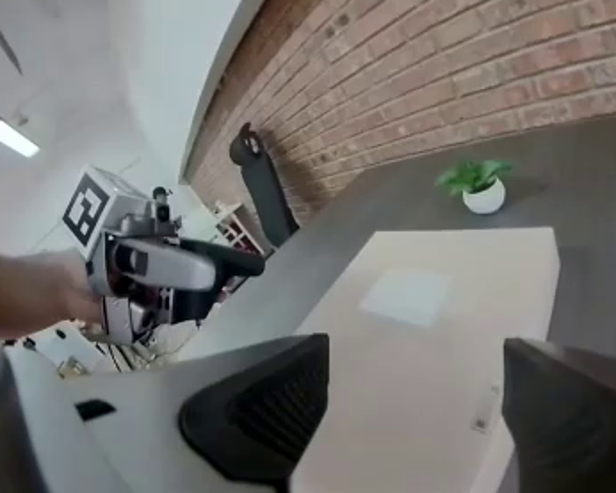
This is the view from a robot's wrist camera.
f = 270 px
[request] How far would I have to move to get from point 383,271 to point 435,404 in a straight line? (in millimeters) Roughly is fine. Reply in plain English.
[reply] The vector from point 383,271 to point 435,404 has a length of 168 mm.
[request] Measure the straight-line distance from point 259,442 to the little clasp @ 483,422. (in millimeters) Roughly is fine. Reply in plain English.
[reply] The 3D distance between point 259,442 and the little clasp @ 483,422 comes to 136 mm.
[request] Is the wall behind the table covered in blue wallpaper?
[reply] No, it's brick.
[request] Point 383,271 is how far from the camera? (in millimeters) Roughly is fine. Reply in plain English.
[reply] From where the picture was taken, point 383,271 is about 303 mm away.
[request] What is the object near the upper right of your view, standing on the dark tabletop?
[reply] It is a small green plant in a round white pot.
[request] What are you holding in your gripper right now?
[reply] Nothing.
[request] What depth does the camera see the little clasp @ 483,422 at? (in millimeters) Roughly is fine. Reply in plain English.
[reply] The distance between the lens and the little clasp @ 483,422 is 123 mm.
